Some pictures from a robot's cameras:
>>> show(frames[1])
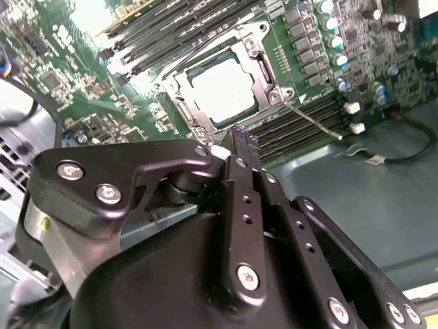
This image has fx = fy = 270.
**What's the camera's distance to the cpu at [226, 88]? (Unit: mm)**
216

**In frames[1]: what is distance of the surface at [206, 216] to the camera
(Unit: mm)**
86

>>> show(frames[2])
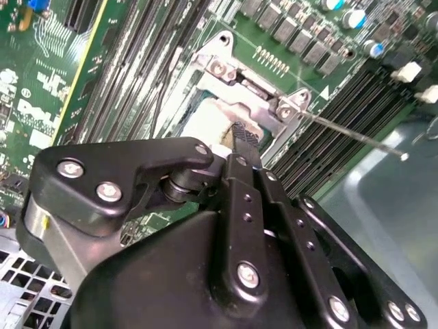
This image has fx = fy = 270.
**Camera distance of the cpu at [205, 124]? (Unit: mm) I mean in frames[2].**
161

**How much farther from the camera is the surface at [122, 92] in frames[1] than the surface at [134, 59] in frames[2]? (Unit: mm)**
80

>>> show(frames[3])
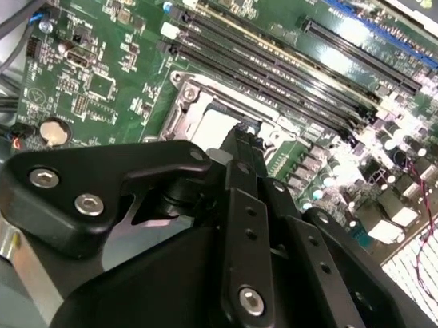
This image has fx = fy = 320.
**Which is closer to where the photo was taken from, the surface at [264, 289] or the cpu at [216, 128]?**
surface at [264, 289]

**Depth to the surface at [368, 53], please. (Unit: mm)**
204

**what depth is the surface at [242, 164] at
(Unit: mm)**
124

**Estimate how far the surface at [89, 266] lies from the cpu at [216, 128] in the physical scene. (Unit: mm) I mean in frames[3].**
166

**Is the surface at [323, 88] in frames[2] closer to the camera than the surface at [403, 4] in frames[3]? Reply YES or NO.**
NO

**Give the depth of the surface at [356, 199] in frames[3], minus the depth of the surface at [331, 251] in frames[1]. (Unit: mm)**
162

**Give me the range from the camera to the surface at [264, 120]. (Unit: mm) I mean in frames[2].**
160

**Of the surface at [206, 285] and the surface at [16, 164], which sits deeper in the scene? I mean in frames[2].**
surface at [16, 164]

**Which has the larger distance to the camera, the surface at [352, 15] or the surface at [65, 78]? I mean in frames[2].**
surface at [65, 78]

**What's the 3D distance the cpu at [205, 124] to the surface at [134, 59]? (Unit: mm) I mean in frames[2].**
52

